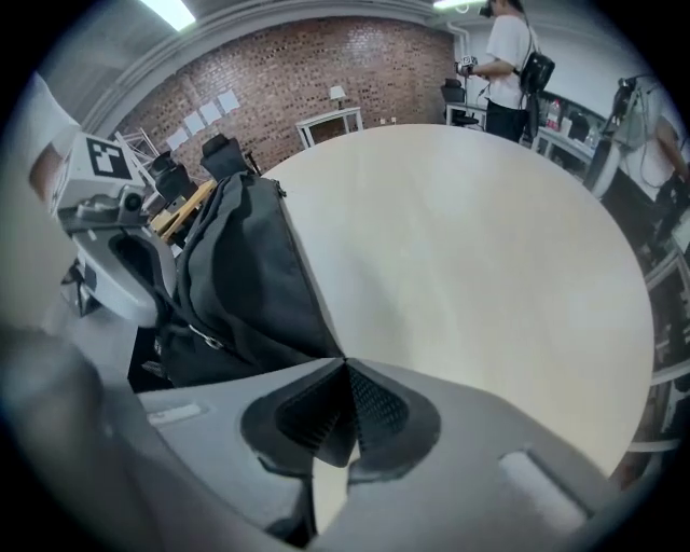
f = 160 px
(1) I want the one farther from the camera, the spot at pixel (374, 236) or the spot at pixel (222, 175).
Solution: spot at pixel (222, 175)
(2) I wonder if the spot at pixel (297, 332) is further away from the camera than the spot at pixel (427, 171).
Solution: no
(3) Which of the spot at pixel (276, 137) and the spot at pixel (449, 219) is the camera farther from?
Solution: spot at pixel (276, 137)
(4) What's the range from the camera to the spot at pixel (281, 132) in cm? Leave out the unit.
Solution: 190.0
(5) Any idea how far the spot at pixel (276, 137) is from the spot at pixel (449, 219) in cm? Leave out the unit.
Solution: 298.1
